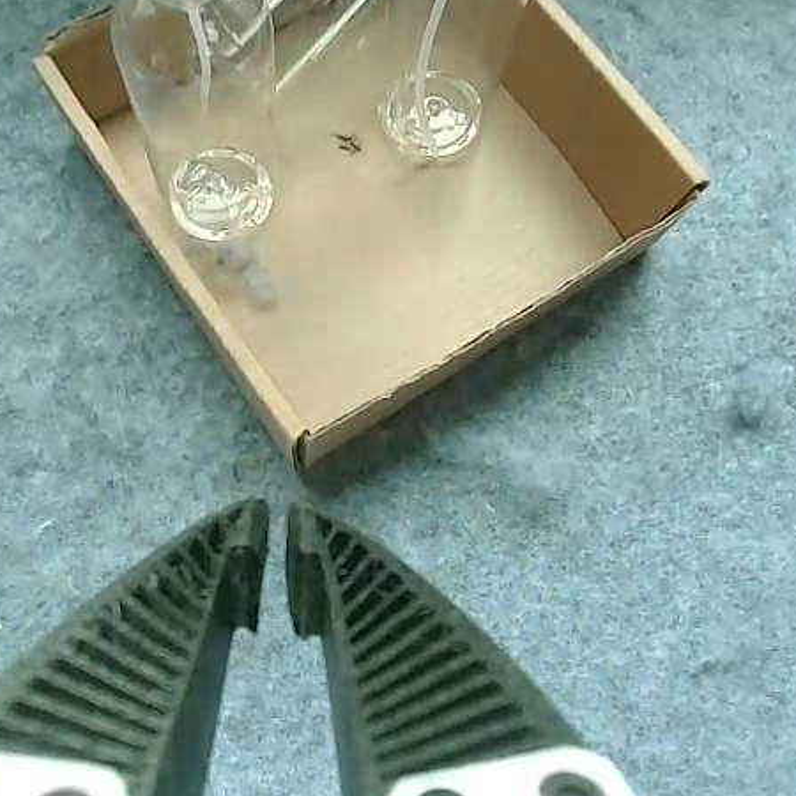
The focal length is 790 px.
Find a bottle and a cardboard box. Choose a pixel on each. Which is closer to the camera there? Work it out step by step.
Bottle: pixel (190, 25), depth ≈ 18.3 cm
Cardboard box: pixel (405, 267), depth ≈ 27.4 cm
Depths: 18.3 < 27.4
Answer: bottle
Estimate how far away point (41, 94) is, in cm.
29.4
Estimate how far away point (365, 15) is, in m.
0.304
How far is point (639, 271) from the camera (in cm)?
27.8
